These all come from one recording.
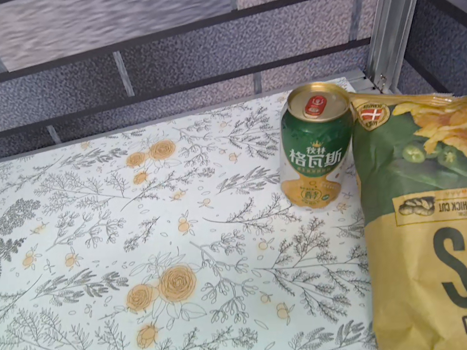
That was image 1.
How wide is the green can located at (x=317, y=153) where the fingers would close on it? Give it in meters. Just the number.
0.06

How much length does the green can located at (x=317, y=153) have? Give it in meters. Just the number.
0.12

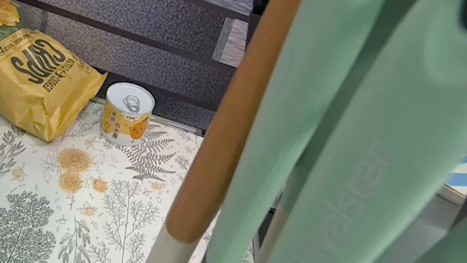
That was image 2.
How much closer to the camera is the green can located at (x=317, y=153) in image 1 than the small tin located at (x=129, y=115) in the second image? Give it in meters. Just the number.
0.29

